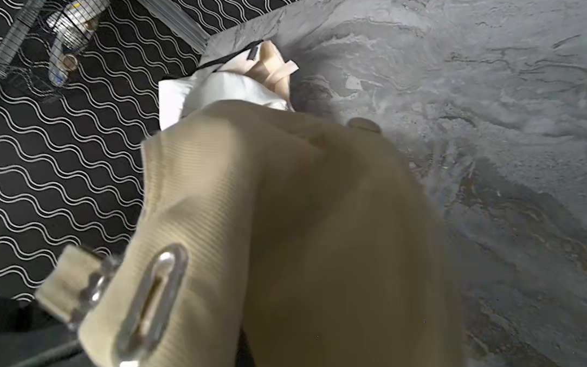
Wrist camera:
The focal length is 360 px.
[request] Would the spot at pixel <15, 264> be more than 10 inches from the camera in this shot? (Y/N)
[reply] Y
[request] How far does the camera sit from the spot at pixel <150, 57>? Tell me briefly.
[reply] 34 inches.
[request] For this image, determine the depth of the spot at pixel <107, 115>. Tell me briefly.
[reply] 31 inches.
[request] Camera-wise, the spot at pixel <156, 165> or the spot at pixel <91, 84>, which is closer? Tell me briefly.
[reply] The spot at pixel <156, 165> sits closer.
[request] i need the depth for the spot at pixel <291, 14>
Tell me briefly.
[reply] Approximately 29 inches.
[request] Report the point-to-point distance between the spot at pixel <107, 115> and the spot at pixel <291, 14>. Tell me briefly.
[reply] Estimated: 19 inches.
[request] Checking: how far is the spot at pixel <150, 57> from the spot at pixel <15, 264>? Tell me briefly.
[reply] Close to 21 inches.
